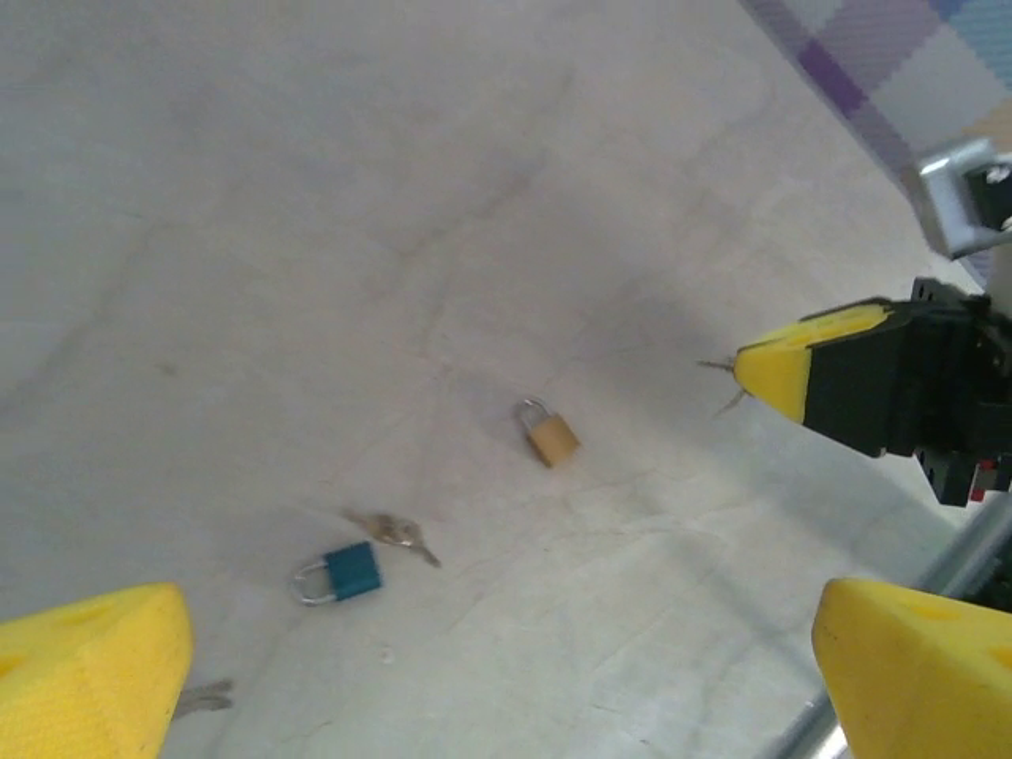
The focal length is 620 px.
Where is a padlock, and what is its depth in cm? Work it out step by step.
Position in the image: (554, 441)
Edges: (525, 401), (566, 459)
Apparent size = sqrt((566 - 525)^2 + (459 - 401)^2) = 71 px
Physical size: about 4.4 cm
Depth = focal length * physical size / apparent size = 620 * 4.4 / 71 = 38.4 cm
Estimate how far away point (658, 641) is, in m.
0.348
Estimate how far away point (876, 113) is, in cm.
63.8
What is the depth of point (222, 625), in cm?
29.3
